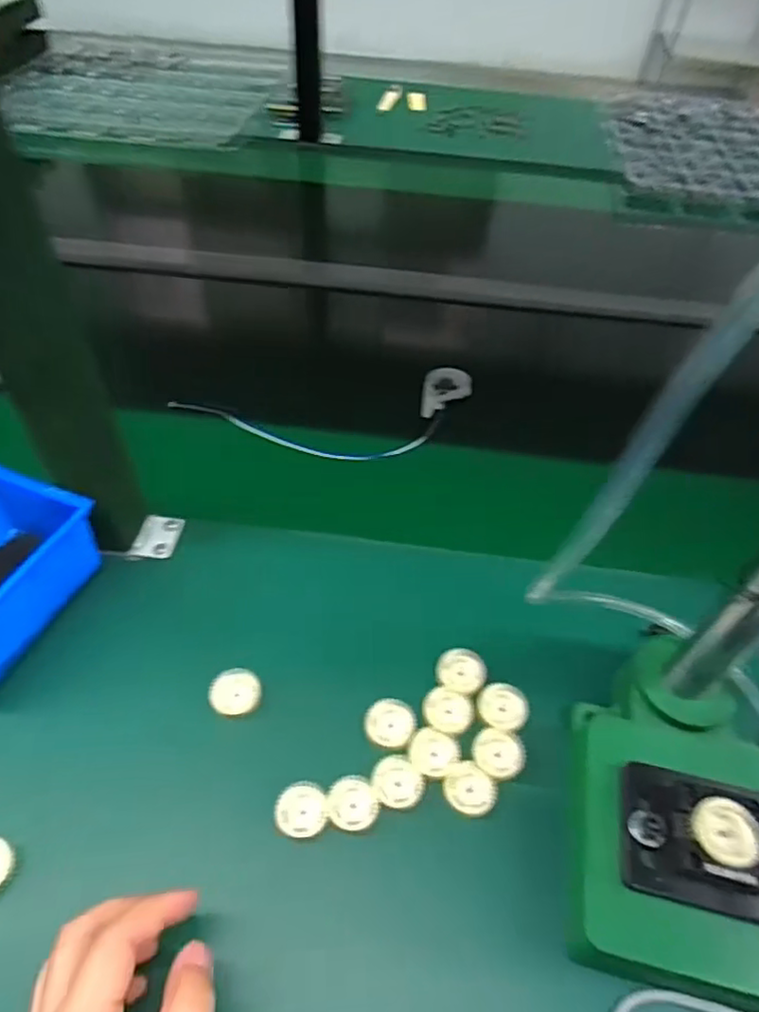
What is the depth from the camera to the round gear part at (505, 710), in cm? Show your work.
Opposite edges: (476, 708), (529, 708)
Actual size across the line of sight: about 3.6 cm
Size in pixels = 529 - 476 = 53 px
Focal length: about 630 px
Distance from the camera = focal length * actual size / size in pixels = 630 * 3.6 / 53 = 42.8 cm
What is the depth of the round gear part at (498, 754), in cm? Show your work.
Opposite edges: (471, 753), (525, 753)
Actual size across the line of sight: about 3.5 cm
Size in pixels = 525 - 471 = 54 px
Distance from the camera = focal length * actual size / size in pixels = 630 * 3.5 / 54 = 40.8 cm
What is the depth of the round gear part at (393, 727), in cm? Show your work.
Opposite edges: (363, 724), (416, 724)
Actual size across the line of sight: about 3.6 cm
Size in pixels = 416 - 363 = 53 px
Distance from the camera = focal length * actual size / size in pixels = 630 * 3.6 / 53 = 42.8 cm
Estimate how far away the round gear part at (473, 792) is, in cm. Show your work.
Opposite edges: (446, 772), (492, 810)
Actual size across the line of sight: about 3.7 cm
Size in pixels = sqrt((492 - 446)^2 + (810 - 772)^2) = 60 px
Distance from the camera = focal length * actual size / size in pixels = 630 * 3.7 / 60 = 38.9 cm
